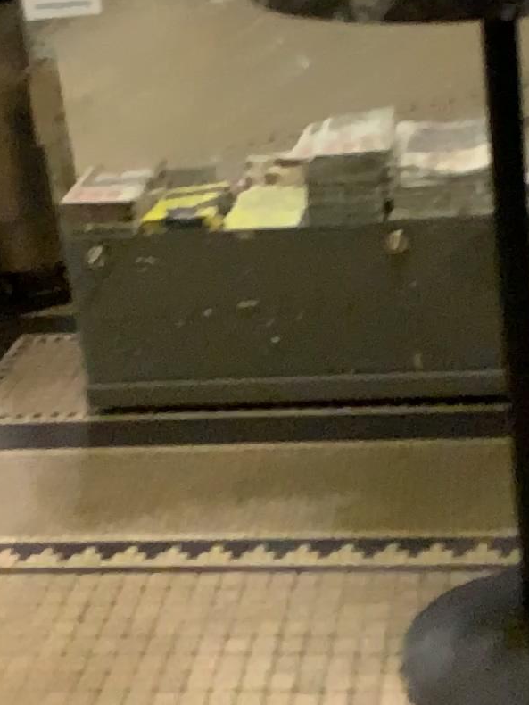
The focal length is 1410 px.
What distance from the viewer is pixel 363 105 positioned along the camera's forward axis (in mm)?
2794

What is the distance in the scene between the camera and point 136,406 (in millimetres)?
3112

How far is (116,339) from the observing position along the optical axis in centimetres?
308

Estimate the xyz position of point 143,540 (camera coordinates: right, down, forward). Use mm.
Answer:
(-223, 342, 2665)

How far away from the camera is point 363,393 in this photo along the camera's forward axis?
3.02 m

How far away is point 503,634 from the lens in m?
2.26

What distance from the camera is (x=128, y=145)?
9.46ft

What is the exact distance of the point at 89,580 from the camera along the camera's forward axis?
2573mm

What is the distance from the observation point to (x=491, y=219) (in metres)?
2.27

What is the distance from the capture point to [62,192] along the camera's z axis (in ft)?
9.73
